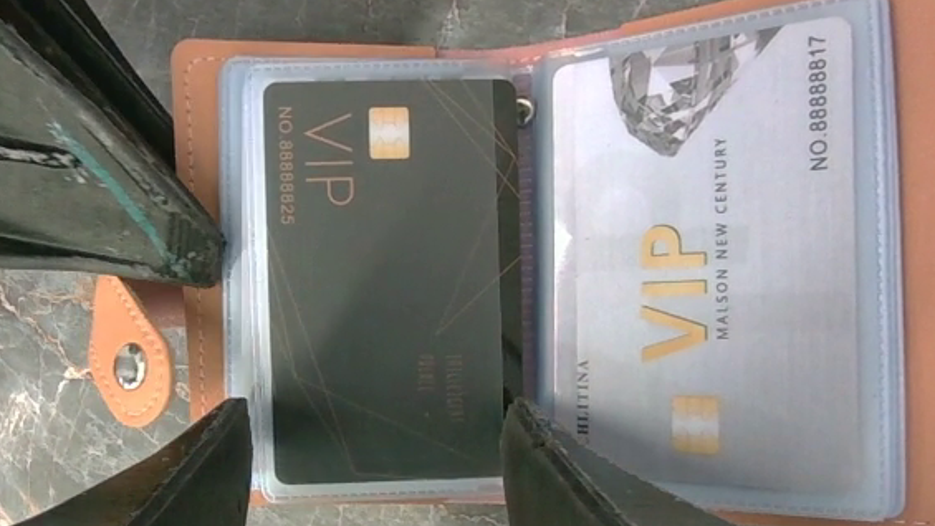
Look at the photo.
**Suppose the dark grey credit card at (389,151) leans over sideways onto the white credit card at (720,196). Which side of the dark grey credit card at (389,151) should be propped, left or right, camera's view?
A. right B. left**
A

**Of the two ends of the x-interval covering the white credit card at (720,196) and the dark grey credit card at (389,151), which, right or left, is set by the white credit card at (720,196)?
A. left B. right**
B

